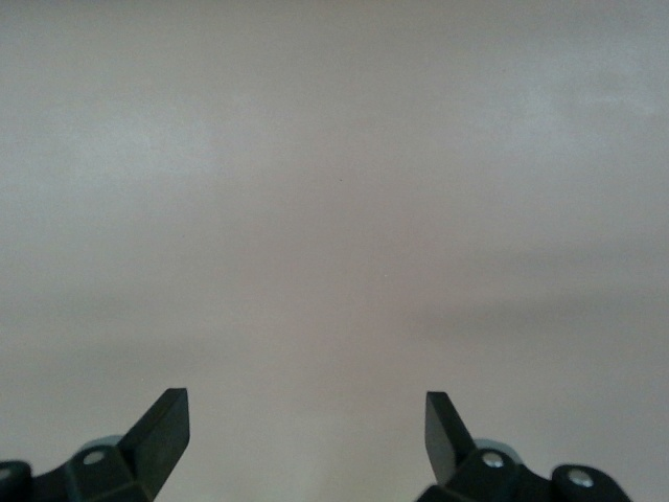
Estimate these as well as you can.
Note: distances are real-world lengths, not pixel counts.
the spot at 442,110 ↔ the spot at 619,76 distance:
21.8cm.
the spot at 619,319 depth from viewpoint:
54.2cm.
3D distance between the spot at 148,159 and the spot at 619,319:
66.2cm.
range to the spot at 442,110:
50.4cm.
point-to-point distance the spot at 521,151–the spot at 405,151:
14.7cm.
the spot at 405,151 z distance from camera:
51.4cm.
